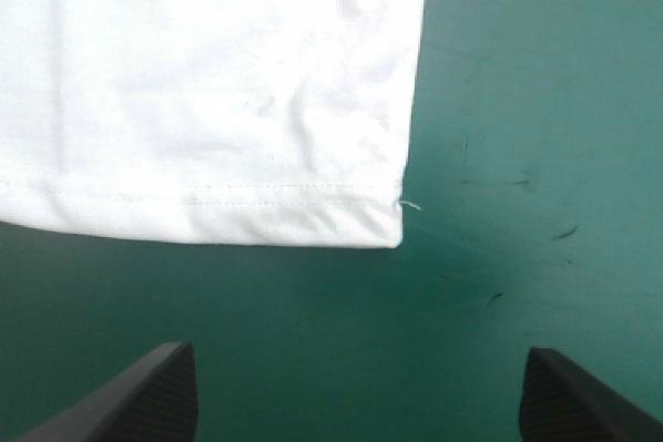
- How far from the tips of my gripper is the white cloth at pixel (x=175, y=121)?
- 5 in.
